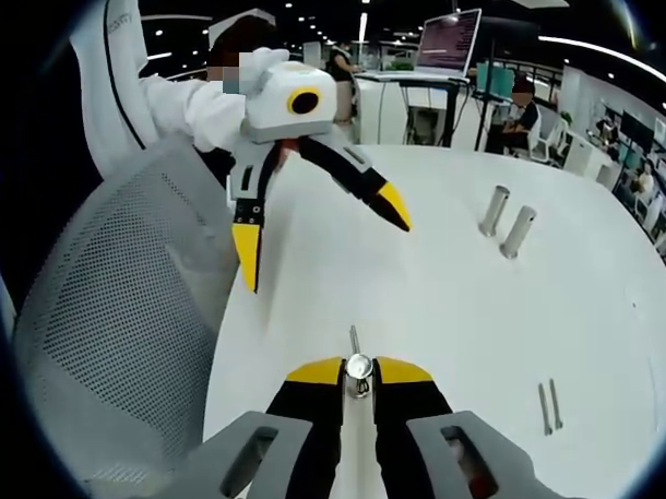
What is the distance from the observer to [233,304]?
0.209 m

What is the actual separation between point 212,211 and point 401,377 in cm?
25.6

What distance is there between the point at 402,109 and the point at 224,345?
2.088 metres

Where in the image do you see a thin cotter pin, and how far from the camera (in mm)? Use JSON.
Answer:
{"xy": [353, 340], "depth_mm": 174}

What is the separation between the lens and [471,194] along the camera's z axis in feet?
1.029

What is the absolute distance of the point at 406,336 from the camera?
17.1 cm

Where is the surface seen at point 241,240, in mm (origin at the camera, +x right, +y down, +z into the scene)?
(-64, -6, 154)

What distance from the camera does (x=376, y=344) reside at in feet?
0.559

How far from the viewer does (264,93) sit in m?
0.139

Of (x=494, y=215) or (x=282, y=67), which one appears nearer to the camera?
(x=282, y=67)

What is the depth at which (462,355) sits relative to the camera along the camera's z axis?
15.1cm

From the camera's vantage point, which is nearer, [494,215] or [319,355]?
[319,355]

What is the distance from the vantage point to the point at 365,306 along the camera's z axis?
0.646 ft

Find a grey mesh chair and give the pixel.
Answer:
(127, 317)

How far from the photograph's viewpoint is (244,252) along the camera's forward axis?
0.500ft

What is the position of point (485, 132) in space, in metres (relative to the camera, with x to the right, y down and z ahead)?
(1.341, -1.070, 1.554)

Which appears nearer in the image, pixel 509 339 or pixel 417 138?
pixel 509 339

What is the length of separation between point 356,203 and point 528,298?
247mm

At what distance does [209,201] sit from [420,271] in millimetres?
248
